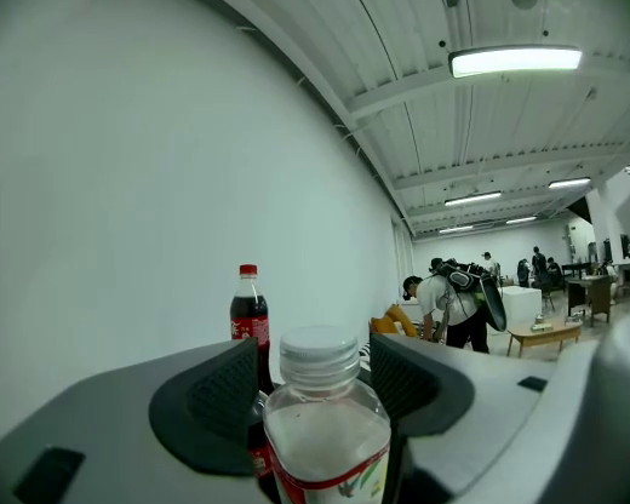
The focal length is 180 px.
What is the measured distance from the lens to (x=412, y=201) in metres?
3.432

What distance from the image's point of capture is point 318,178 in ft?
3.627

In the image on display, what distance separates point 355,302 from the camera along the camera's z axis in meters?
1.349

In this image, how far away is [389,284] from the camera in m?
2.433

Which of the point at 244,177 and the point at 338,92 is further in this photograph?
the point at 338,92

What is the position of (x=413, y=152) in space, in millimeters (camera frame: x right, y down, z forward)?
(1280, -1283, 2028)

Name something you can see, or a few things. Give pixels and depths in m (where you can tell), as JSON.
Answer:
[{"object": "clear bottle", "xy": [326, 424]}, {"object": "cola bottle", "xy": [246, 311], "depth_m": 0.252}]

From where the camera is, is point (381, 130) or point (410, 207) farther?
point (410, 207)

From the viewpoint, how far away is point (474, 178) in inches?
94.60

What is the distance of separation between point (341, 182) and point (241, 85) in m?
0.979

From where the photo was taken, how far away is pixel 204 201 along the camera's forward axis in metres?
0.491

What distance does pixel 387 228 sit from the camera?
8.987ft

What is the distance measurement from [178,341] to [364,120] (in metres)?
2.075

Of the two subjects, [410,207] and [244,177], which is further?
[410,207]

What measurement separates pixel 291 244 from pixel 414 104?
179.1 cm

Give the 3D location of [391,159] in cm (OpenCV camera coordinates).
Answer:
(104.1, -124.3, 220.8)

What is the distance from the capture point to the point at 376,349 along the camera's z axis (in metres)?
0.082

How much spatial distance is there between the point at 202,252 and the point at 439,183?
3.141 m
